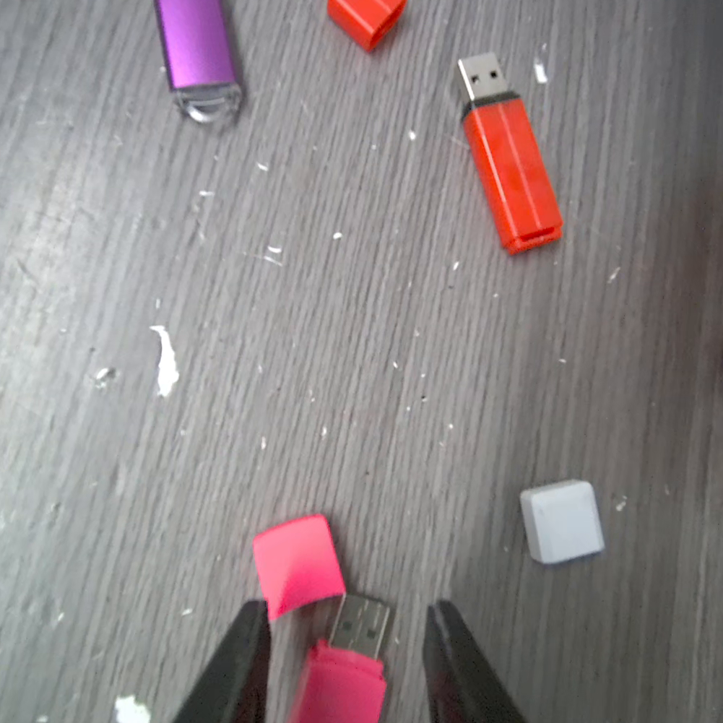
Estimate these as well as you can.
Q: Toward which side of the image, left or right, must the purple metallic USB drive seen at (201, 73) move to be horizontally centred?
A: right
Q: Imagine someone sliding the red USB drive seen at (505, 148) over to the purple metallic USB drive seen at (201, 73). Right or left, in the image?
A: left
